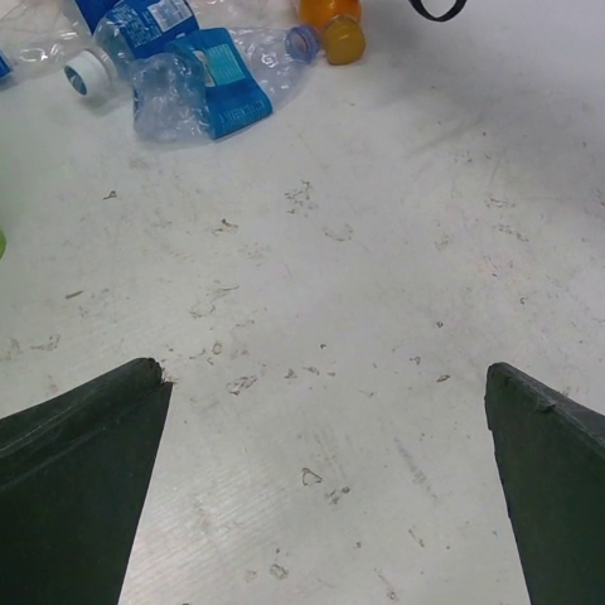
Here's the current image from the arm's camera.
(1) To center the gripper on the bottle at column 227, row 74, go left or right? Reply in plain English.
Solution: With respect to the fingers, the bottle at column 227, row 74 is located on the left.
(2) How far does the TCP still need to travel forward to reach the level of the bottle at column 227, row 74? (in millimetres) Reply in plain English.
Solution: Looking down the gripper's axis, the fingertips are behind the bottle at column 227, row 74 by 385mm.
